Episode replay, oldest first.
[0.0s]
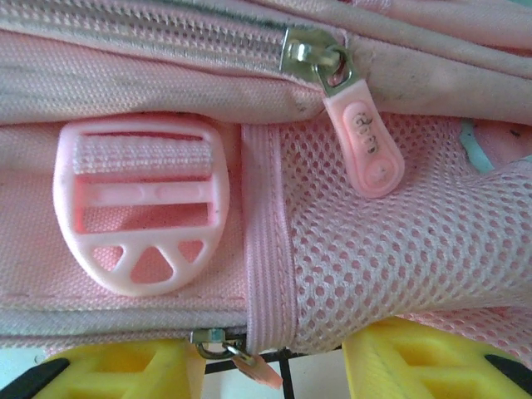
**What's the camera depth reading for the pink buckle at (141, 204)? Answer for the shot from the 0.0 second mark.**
Around 6.4 cm.

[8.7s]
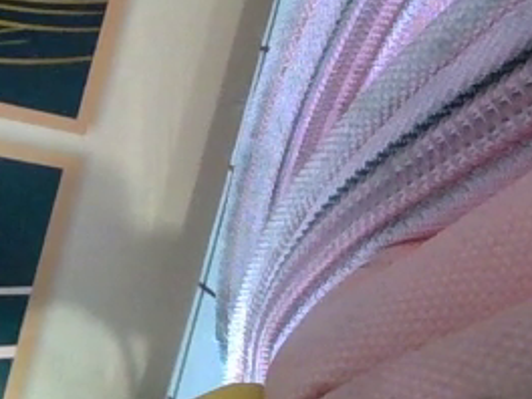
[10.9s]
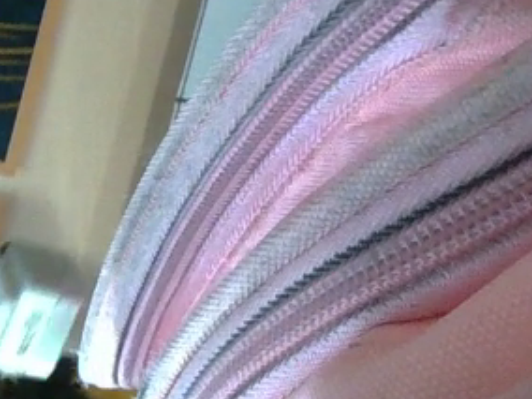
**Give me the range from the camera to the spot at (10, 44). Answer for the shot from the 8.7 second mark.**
Its depth is about 61.3 cm.

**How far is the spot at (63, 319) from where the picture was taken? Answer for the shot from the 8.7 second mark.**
69.8 cm, roughly.

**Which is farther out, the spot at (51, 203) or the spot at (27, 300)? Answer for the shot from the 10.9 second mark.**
The spot at (51, 203), it's more distant.

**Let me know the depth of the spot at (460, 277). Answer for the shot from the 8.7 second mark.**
7.3 cm.

